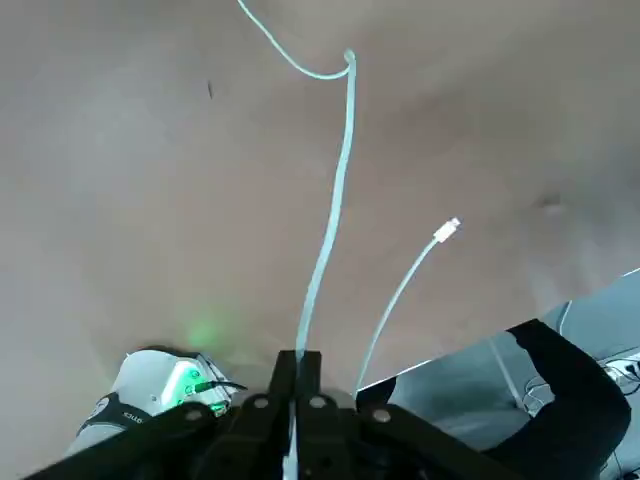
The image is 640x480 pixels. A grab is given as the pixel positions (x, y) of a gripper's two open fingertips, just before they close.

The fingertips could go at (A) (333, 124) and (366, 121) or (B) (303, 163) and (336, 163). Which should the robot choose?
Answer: A

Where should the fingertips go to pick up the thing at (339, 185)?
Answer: [[336, 123], [362, 125]]

